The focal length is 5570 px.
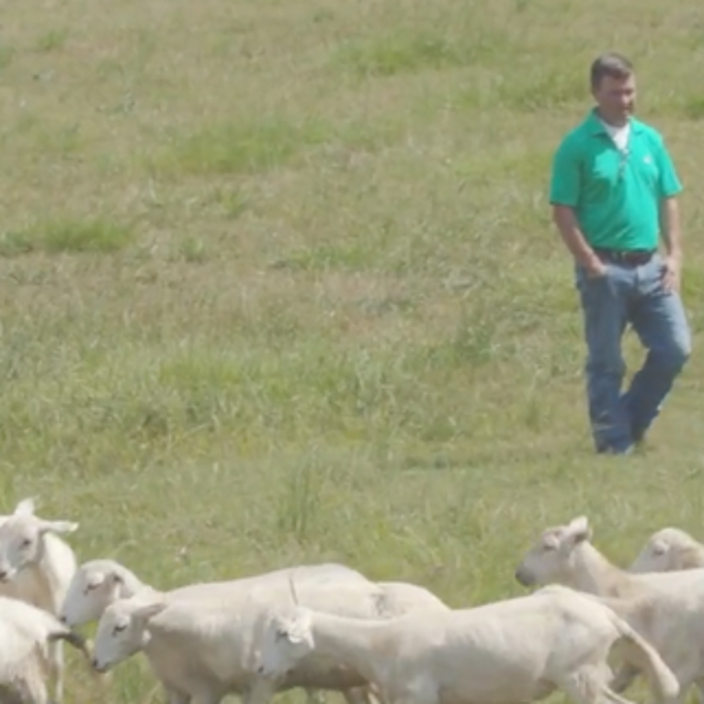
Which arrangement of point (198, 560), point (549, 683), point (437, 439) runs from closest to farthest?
1. point (549, 683)
2. point (198, 560)
3. point (437, 439)

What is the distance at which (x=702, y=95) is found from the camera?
4217 cm

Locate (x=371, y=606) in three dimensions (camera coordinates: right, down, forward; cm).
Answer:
(7, 87, 1903)

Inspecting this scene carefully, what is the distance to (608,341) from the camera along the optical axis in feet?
85.8

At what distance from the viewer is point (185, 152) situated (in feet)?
132

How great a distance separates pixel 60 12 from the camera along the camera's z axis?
4998 cm

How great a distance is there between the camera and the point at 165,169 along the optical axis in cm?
3979

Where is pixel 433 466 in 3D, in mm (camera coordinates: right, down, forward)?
(383, 539, 26329)

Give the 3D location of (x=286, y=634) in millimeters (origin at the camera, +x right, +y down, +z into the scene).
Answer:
(-213, 915, 18006)

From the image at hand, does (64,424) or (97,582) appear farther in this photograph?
(64,424)

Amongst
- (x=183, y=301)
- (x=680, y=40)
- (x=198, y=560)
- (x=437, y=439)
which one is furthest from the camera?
(x=680, y=40)

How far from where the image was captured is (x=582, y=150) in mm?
26115

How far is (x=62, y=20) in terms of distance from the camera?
4913 cm

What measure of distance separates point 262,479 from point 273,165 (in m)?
14.5

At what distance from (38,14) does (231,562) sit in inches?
1067

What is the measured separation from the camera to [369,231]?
36.0 metres

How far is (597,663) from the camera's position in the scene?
57.6 ft

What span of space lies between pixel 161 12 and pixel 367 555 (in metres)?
27.1

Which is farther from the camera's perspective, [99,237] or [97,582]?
[99,237]

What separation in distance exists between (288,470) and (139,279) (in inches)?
347

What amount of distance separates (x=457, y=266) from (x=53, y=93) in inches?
435

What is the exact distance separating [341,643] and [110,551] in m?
5.38

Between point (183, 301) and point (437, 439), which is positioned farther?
point (183, 301)
